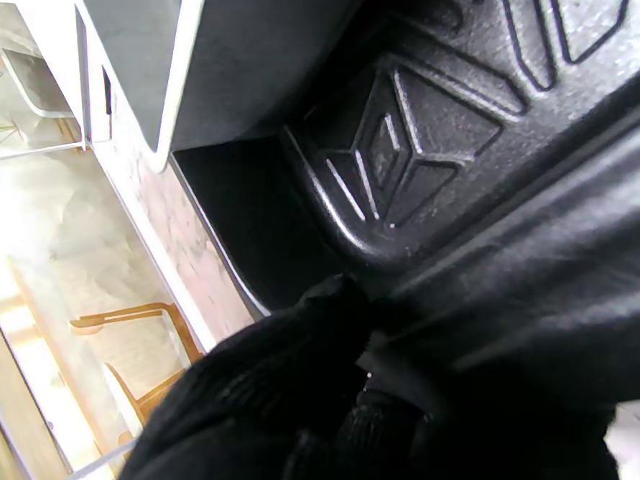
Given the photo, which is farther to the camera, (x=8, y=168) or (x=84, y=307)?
(x=8, y=168)

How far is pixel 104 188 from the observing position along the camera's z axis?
2.668 ft

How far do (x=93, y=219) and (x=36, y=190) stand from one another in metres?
0.101

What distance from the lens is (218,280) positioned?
0.409m

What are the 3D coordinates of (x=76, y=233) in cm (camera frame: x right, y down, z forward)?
(-43.9, -0.9, 74.5)

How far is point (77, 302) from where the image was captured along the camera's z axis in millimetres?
691

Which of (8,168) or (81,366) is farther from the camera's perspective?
(8,168)

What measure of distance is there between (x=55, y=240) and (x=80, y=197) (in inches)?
3.96

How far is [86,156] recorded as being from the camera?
829mm

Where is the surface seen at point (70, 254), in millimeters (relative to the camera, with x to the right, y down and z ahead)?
(-438, 26, 723)

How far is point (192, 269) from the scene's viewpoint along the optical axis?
462mm

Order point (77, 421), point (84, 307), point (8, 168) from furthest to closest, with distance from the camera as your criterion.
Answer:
point (8, 168), point (84, 307), point (77, 421)

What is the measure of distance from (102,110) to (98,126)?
1.93 inches

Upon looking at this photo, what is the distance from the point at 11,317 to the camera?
0.636 metres

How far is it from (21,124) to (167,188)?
22.41 inches

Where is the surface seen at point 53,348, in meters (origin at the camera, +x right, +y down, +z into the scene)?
(-0.421, 0.173, 0.643)

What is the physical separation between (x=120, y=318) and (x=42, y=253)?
0.168 meters

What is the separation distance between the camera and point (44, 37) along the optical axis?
61.6 cm

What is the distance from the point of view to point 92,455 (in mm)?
602

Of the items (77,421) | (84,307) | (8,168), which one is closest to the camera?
(77,421)

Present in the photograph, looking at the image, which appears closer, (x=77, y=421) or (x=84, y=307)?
(x=77, y=421)

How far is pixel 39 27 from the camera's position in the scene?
2.041 ft

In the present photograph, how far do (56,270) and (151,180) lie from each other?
1.210 feet
